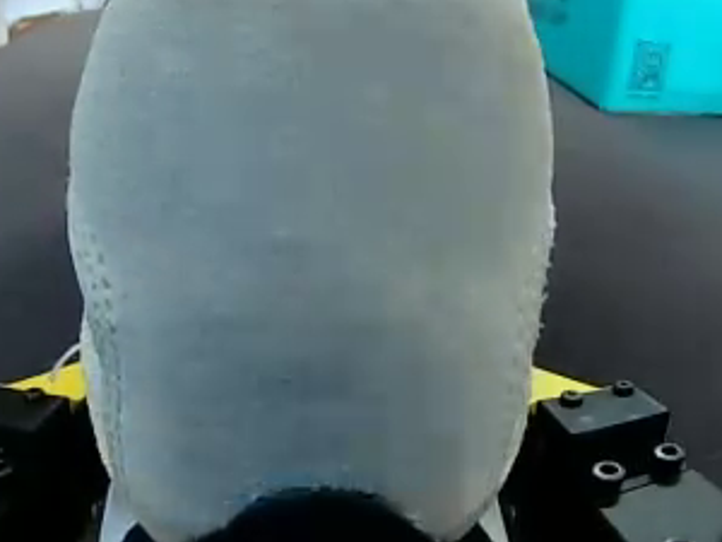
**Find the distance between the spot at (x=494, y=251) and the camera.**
6.1 cm

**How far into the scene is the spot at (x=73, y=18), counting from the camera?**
65.3 cm

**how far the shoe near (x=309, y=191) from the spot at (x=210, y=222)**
1.1 cm

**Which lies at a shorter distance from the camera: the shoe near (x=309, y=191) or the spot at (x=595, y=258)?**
the shoe near (x=309, y=191)

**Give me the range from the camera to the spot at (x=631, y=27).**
31.0 cm

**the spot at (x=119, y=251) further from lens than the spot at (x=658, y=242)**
no

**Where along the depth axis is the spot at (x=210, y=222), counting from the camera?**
5.3 cm

